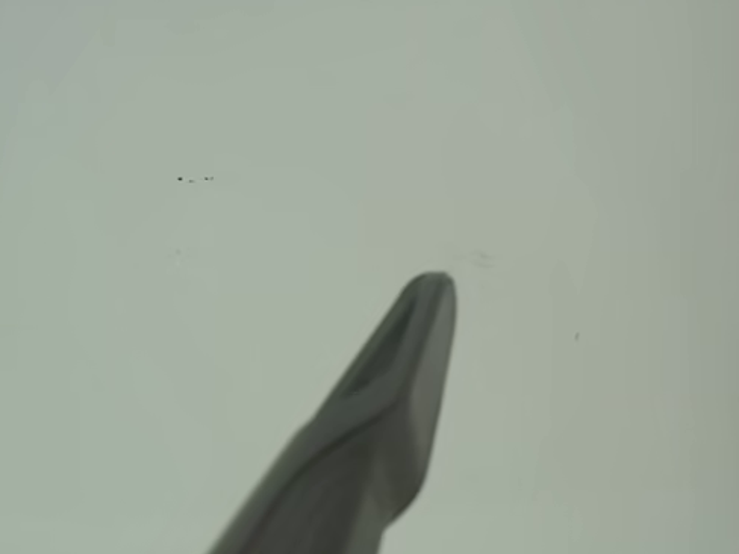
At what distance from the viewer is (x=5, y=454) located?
1086mm

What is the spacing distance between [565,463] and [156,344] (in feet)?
1.570

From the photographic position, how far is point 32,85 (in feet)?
2.354

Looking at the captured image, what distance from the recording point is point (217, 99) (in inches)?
26.82

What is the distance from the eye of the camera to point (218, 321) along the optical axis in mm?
851

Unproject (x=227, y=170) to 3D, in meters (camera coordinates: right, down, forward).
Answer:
(-0.121, -0.097, 0.724)

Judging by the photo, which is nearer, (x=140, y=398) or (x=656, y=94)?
(x=656, y=94)

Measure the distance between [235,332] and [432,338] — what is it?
772 mm

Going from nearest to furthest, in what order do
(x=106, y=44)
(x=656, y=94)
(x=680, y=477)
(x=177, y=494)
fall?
(x=656, y=94) → (x=106, y=44) → (x=680, y=477) → (x=177, y=494)

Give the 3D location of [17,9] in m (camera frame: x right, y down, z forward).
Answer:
(-0.271, -0.213, 0.674)

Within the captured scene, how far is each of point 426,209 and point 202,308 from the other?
275 millimetres

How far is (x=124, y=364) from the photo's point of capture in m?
0.926

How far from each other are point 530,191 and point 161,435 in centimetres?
57.1

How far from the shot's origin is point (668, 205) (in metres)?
0.630

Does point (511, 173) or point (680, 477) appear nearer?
point (511, 173)

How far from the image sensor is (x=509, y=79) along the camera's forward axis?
23.55 inches

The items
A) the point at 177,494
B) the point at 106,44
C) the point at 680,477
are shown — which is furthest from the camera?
the point at 177,494

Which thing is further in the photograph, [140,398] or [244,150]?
[140,398]

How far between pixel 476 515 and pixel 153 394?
1.364 ft

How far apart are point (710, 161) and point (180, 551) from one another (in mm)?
914

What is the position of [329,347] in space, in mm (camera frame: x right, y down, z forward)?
(-39, 74, 838)

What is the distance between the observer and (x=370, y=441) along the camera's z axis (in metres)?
0.085

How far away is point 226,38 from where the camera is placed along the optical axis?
2.107ft
